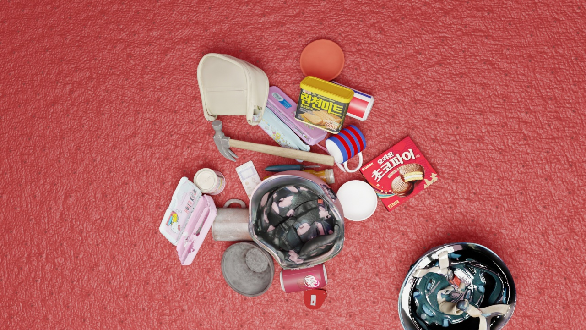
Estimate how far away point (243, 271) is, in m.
1.051
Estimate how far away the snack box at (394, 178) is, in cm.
109.1
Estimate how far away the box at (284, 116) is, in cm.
114.4
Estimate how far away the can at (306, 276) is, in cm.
107.6
